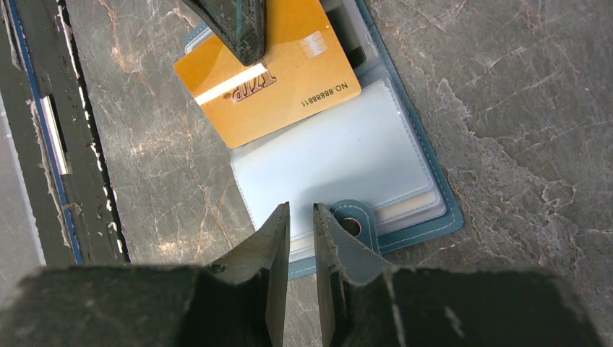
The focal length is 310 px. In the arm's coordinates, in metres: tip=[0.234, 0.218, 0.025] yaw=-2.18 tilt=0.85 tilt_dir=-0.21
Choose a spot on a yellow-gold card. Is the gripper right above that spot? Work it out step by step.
Yellow-gold card: pixel (254, 97)
Where the gripper would land: (308, 205)
Gap right in the picture ≈ -0.024 m
Gap up in the picture ≈ 0.052 m
Picture right, in the arm's axes = (cos(yaw), sin(yaw)) = (cos(-2.18), sin(-2.18)) = (-0.572, -0.820)
Picture up, in the arm's axes = (-sin(yaw), cos(yaw)) = (0.820, -0.572)
Move = gap right × picture right + gap up × picture up = -0.024 × (-0.572, -0.820) + 0.052 × (0.820, -0.572) = (0.056, -0.010) m
New position = tip + move = (0.234, 0.218) + (0.056, -0.010) = (0.290, 0.208) m
Distance to move = √(0.056² + (-0.010)²) = 0.057 m
Lined up (within 0.02 m)? 0.057 ≥ 0.02, so no
